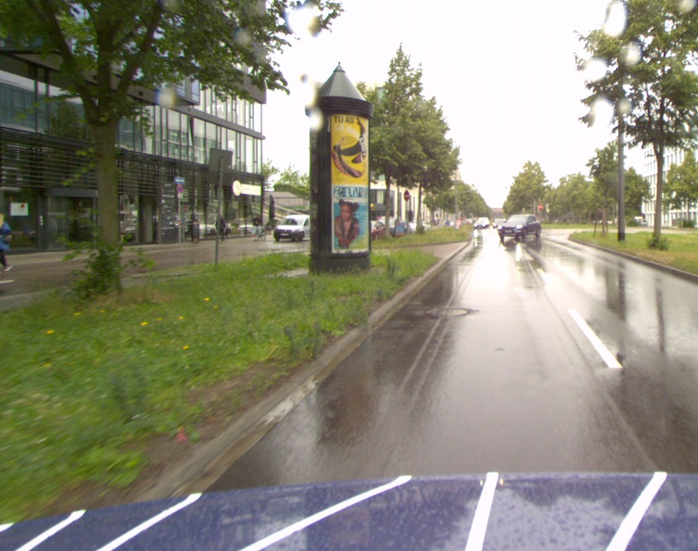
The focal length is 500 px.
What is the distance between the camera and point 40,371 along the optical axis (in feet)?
19.5

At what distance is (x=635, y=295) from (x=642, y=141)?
9.64 meters

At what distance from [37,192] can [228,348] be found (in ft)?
74.4

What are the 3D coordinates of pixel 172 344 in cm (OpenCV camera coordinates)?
(-185, 75, 659)

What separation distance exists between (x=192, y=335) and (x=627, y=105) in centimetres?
1430

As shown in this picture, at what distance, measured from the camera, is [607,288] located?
967cm

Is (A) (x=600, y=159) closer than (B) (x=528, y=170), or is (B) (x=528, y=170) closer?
(A) (x=600, y=159)

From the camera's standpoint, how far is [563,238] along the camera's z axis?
1171 inches

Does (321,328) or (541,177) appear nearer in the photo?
(321,328)

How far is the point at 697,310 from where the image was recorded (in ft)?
23.3

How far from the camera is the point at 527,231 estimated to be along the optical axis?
31629 millimetres

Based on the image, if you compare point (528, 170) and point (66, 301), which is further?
point (528, 170)

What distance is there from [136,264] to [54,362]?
360 cm

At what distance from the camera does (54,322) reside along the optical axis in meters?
8.50

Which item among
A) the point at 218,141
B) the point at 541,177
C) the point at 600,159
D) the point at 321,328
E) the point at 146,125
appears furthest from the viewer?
the point at 541,177

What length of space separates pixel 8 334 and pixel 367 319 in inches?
173

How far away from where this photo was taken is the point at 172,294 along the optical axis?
11021 millimetres

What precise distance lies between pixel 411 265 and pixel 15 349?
921 cm

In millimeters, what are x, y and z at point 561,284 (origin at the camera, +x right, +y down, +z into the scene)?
(4811, 272, 10543)

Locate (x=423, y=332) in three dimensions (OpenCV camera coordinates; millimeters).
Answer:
(1123, 818, 7184)

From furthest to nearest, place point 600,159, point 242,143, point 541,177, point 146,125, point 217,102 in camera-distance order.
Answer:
1. point 541,177
2. point 242,143
3. point 600,159
4. point 217,102
5. point 146,125

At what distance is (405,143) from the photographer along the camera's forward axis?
81.5 feet

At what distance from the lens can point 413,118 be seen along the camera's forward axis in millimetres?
26975
